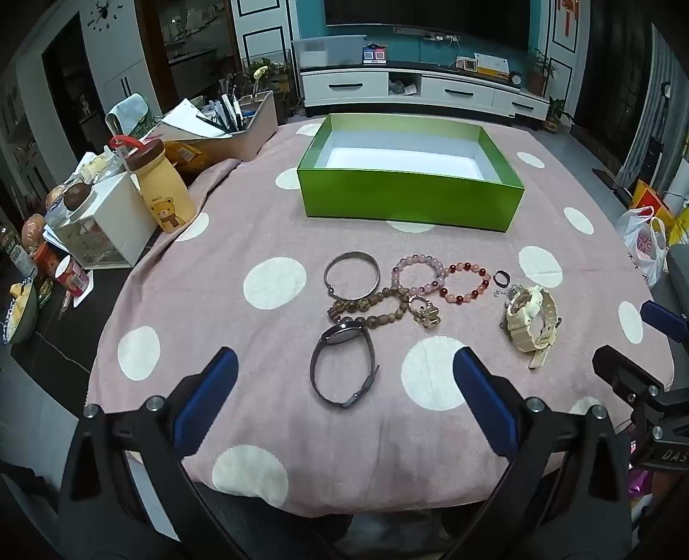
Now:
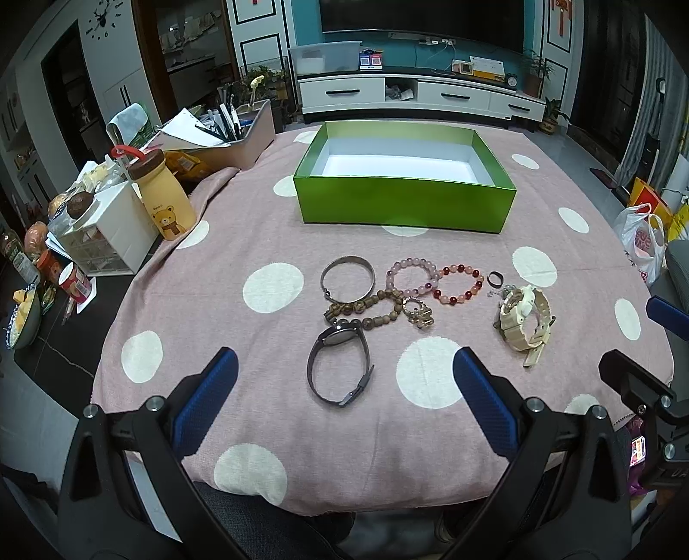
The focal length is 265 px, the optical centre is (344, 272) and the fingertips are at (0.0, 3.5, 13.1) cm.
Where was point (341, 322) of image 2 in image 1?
[345, 320]
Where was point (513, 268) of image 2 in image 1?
[519, 267]
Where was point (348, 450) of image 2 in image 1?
[350, 453]
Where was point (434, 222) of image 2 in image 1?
[441, 219]
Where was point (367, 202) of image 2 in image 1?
[372, 196]
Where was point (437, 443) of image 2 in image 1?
[441, 446]
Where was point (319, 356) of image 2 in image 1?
[322, 356]
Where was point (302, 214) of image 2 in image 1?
[305, 207]
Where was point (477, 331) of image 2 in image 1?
[483, 331]
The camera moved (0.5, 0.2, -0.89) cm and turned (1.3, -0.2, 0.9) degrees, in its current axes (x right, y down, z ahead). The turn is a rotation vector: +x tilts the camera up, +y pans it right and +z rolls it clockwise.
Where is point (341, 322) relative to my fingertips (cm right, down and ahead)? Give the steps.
Same point in image 1: (345, 320)
Lens distortion: small
Without the rotation = (345, 320) rotated by (-1.3, 0.2, -0.9) degrees = (347, 326)
Disparity in x = 347 − 341 = 6 px, too small to triangulate
Depth by eye ≈ 24.8 cm
Right of the camera = (x − centre x) × depth ÷ focal length = (341 − 344) × 24.8 ÷ 265 = -0.3 cm
Down from the camera = (y − centre y) × depth ÷ focal length = (322 − 272) × 24.8 ÷ 265 = 4.7 cm
Offset = (right, down, depth) − fingertips = (-0.3, 4.7, 24.8) − (0.0, 3.5, 13.1) = (-0.3, 1.2, 11.7) cm
Between the fingers? no
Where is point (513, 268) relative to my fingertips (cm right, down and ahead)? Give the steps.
Same point in image 1: (519, 267)
Lens distortion: too large to triangulate
Depth by eye ≈ 27.9 cm
Right of the camera ≈ 20.8 cm
Down from the camera ≈ -0.5 cm
Offset = (right, down, depth) − fingertips = (20.8, -0.5, 27.9) − (0.0, 3.5, 13.1) = (20.8, -4.0, 14.8) cm
Between the fingers? no
